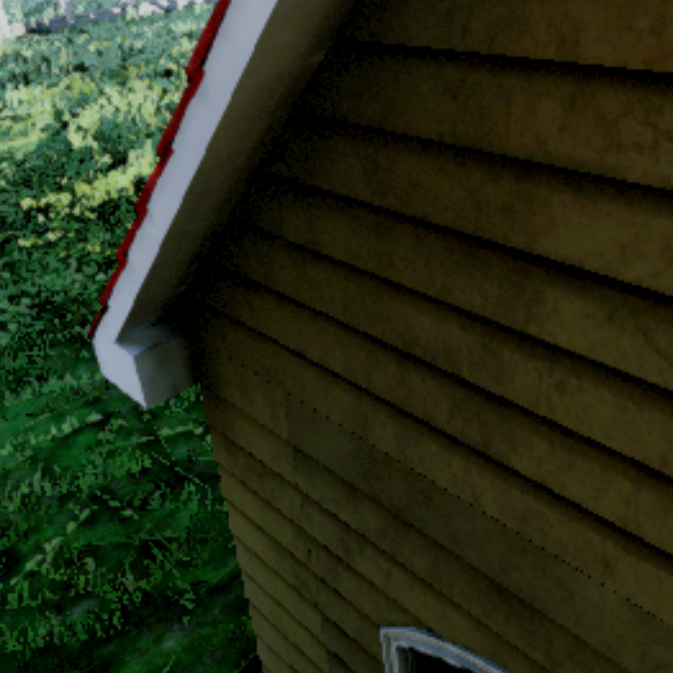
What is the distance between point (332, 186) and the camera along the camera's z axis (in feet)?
8.76

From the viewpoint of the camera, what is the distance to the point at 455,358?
2531 millimetres

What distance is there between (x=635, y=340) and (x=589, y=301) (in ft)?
0.49

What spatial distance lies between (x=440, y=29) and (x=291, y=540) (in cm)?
273

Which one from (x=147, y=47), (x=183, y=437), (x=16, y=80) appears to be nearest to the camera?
(x=183, y=437)

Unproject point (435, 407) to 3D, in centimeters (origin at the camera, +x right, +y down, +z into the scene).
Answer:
(33, 23, 272)

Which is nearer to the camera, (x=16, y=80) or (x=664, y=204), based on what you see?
(x=664, y=204)

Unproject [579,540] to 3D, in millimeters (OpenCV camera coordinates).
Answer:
(723, 597, 2428)

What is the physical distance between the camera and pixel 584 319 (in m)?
2.06

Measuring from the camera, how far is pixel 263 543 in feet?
14.4

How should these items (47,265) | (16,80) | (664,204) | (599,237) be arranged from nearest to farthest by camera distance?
(664,204) → (599,237) → (47,265) → (16,80)

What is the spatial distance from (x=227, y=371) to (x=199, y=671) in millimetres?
3624

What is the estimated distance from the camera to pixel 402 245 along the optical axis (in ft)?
8.28

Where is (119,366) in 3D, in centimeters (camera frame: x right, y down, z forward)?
(-106, 13, 416)

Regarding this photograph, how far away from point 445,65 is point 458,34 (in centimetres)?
10

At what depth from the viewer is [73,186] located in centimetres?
1757

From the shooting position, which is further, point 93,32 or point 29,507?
point 93,32

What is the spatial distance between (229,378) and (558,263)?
2.15 meters

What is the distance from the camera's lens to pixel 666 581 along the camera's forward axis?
7.27 feet

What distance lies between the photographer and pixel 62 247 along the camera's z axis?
14.5 meters

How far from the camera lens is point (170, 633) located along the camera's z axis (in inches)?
273

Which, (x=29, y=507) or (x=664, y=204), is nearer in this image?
(x=664, y=204)

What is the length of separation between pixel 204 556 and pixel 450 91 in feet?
20.4
